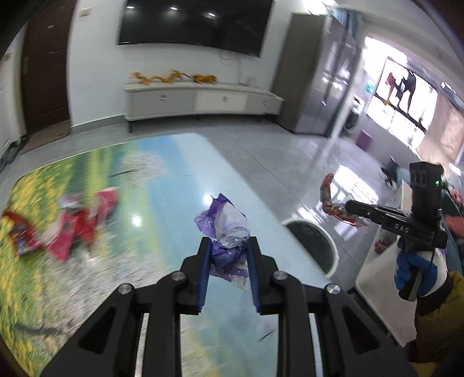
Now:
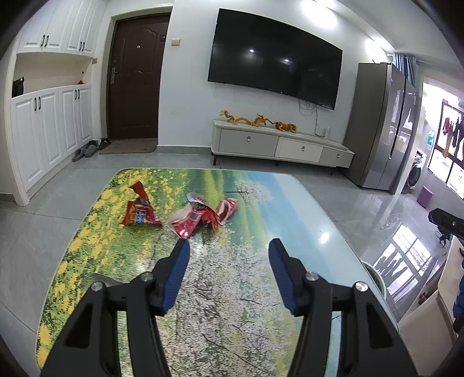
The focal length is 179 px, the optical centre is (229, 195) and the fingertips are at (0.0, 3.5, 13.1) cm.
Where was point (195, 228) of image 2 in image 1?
[72, 242]
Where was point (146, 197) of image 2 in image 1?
[24, 217]
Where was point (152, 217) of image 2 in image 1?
[33, 241]
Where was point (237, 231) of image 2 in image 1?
[120, 233]
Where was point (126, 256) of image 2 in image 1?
[26, 296]
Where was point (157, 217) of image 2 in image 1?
[38, 239]
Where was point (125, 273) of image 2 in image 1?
[31, 317]
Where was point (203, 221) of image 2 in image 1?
[77, 231]
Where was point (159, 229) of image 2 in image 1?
[44, 253]
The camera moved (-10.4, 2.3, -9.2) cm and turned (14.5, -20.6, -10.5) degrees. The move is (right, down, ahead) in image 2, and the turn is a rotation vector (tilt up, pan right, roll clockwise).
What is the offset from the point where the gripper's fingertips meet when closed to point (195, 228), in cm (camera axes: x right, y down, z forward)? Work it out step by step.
Match in image 1: (72, 242)
Lens distortion: too large to triangulate
Depth by eye ≈ 32.7 cm
Right of the camera = (x − centre x) × depth ÷ focal length = (195 − 229) × 32.7 ÷ 179 = -6.2 cm
Down from the camera = (y − centre y) × depth ÷ focal length = (228 − 195) × 32.7 ÷ 179 = 6.0 cm
From the fingertips = (right, down, depth) − fingertips = (-6.2, 6.0, 32.7) − (0.0, 3.5, 13.1) = (-6.2, 2.5, 19.6) cm
Between the fingers? no
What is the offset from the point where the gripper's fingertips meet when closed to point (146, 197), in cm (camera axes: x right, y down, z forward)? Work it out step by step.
Match in image 1: (24, 217)
Lens distortion: too large to triangulate
Depth by eye ≈ 30.4 cm
Right of the camera ≈ -15.2 cm
Down from the camera ≈ 0.3 cm
From the fingertips = (right, down, depth) − fingertips = (-15.2, 0.3, 30.4) − (0.0, 3.5, 13.1) = (-15.2, -3.2, 17.3) cm
Between the fingers? no
